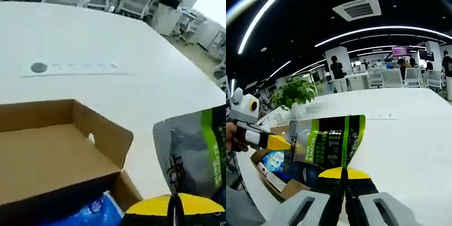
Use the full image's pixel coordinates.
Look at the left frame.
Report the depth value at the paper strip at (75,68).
17.3 in.
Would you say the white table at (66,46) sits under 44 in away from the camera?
Yes.
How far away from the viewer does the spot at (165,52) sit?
29.6 in.
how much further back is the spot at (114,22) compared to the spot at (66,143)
23.8 in.
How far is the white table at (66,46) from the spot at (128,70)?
7.8 in.
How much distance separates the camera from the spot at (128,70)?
20.3 in.
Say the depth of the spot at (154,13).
129.8 in.
